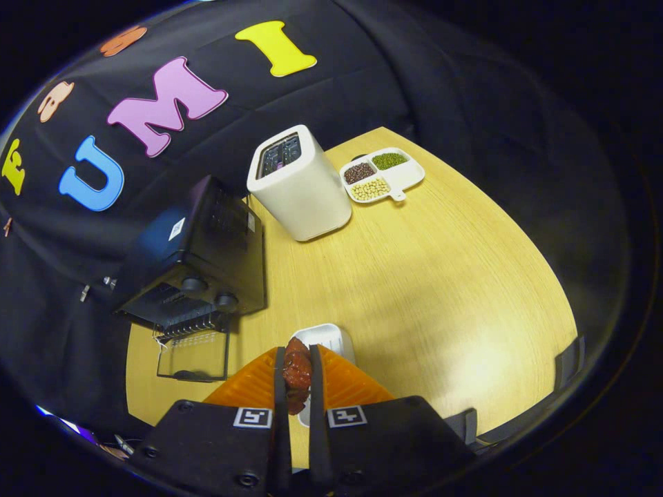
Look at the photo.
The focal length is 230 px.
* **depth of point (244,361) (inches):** 12.1
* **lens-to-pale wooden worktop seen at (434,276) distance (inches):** 10.8
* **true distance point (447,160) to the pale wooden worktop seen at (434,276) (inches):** 31.3
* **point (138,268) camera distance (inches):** 10.8
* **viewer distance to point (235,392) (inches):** 2.8
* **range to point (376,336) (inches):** 10.2
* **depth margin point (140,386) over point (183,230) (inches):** 4.3
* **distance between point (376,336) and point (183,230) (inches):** 11.8
